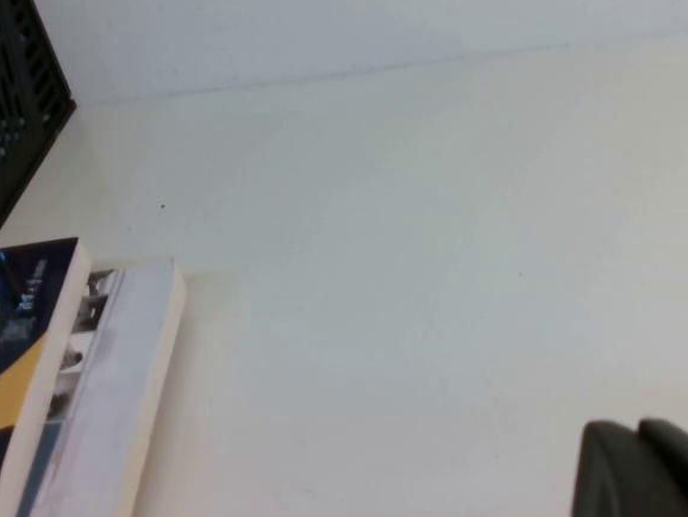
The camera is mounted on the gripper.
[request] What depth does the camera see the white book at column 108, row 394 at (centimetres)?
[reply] approx. 30.6 cm
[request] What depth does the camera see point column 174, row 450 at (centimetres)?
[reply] approx. 31.0 cm
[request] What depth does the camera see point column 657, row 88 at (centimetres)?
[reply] approx. 49.7 cm
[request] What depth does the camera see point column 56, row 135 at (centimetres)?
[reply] approx. 56.5 cm
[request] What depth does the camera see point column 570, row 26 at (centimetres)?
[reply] approx. 56.2 cm
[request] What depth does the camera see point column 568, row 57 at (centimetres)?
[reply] approx. 55.2 cm
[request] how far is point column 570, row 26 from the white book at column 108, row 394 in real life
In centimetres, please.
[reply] approx. 44.4 cm
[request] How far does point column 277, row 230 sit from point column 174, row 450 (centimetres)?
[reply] approx. 16.0 cm
